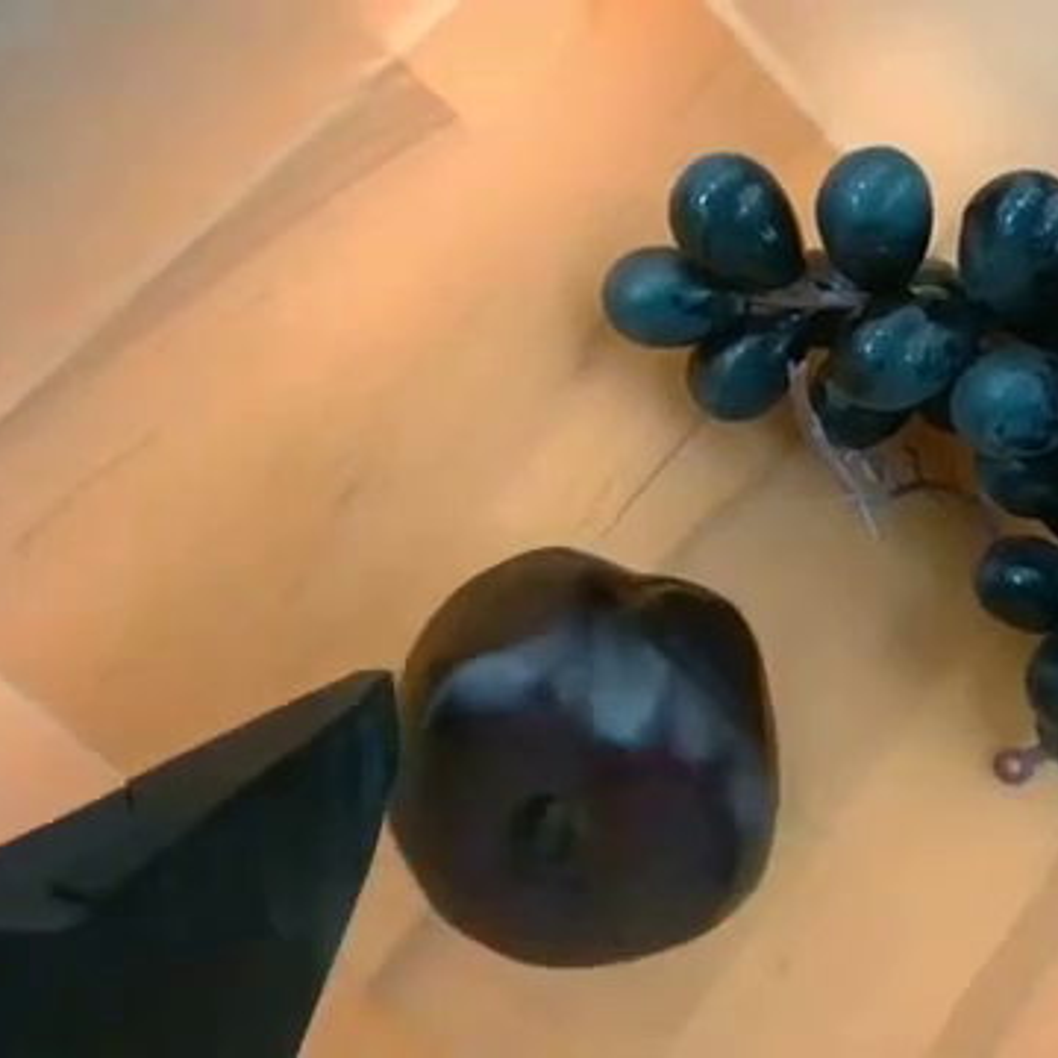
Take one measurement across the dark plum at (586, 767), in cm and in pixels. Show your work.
Real size ≈ 5.7 cm
Edge pixels: (572, 969), (602, 559)
Size in the image = √((602 − 572)² + (969 − 559)²) = 411 px
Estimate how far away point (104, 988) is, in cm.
5.8
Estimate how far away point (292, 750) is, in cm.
8.2
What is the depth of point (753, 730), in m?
0.130
